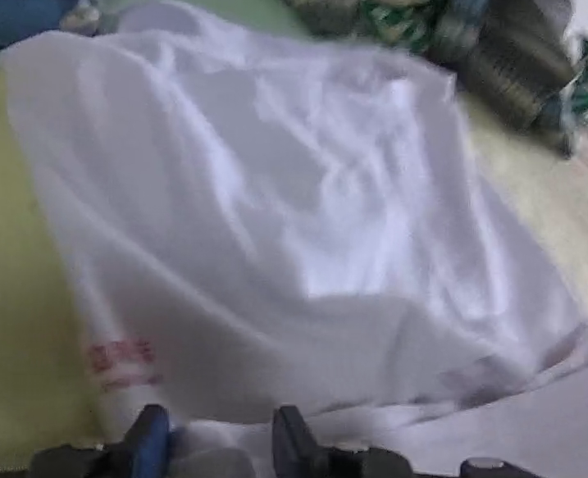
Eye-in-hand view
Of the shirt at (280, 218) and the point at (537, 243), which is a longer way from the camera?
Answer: The point at (537, 243).
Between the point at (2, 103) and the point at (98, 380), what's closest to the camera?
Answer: The point at (98, 380).
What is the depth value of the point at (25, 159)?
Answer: Roughly 22.9 cm.
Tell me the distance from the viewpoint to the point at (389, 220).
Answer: Roughly 26.9 cm.
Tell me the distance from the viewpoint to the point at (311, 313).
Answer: Roughly 20.2 cm.
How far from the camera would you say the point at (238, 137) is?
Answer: Roughly 25.8 cm.
